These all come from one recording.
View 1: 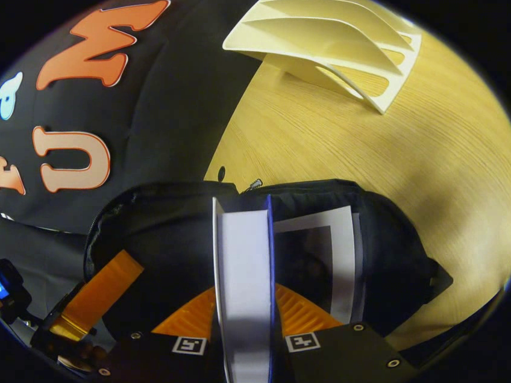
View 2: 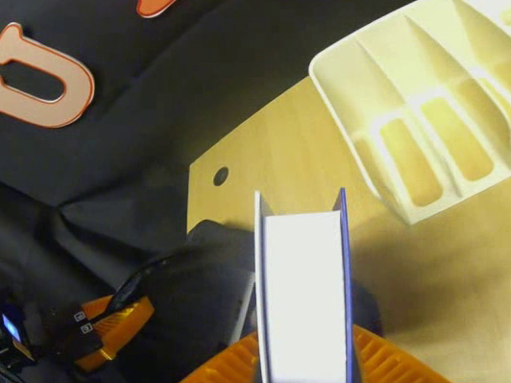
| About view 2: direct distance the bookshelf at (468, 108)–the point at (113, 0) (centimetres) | 60.7 |
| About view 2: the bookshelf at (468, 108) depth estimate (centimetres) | 35.3 |
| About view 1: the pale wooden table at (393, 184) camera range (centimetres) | 17.2 |
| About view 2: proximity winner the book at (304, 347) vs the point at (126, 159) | book at (304, 347) |
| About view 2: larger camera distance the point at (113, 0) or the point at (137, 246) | point at (137, 246) |
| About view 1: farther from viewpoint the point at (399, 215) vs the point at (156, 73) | point at (156, 73) |
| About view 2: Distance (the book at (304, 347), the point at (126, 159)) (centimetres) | 83.8 |
